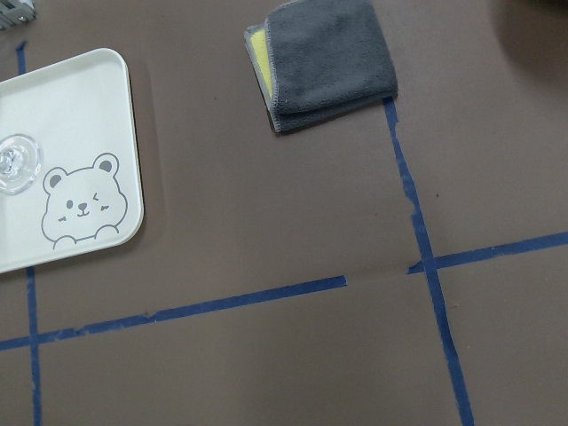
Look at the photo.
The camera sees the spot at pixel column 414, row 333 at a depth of 34.3 cm.
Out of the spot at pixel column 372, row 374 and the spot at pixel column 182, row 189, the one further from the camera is the spot at pixel column 182, row 189.
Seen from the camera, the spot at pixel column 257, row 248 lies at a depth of 38.6 cm.
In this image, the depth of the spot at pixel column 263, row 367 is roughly 36.5 cm.
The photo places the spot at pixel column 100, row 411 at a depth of 39.0 cm.
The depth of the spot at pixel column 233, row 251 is 39.0 cm.
